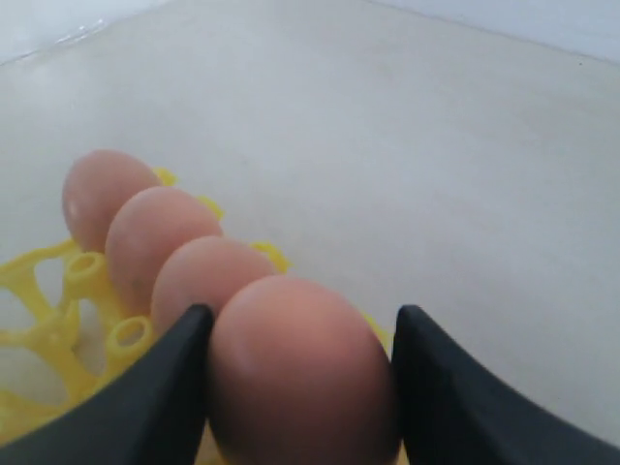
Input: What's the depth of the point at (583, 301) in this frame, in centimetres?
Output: roughly 18.4 cm
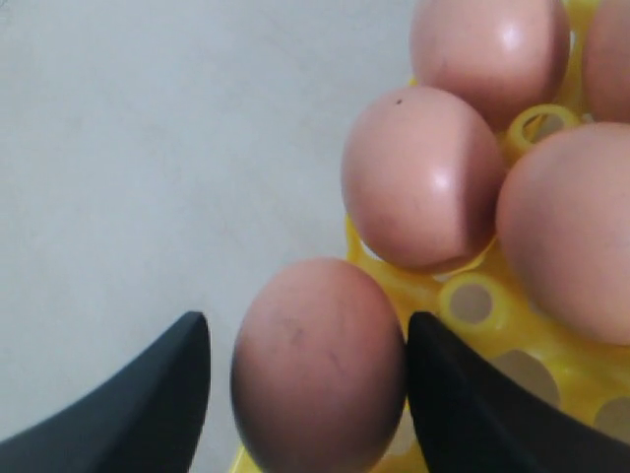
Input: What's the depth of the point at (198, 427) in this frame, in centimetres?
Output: roughly 10.3 cm
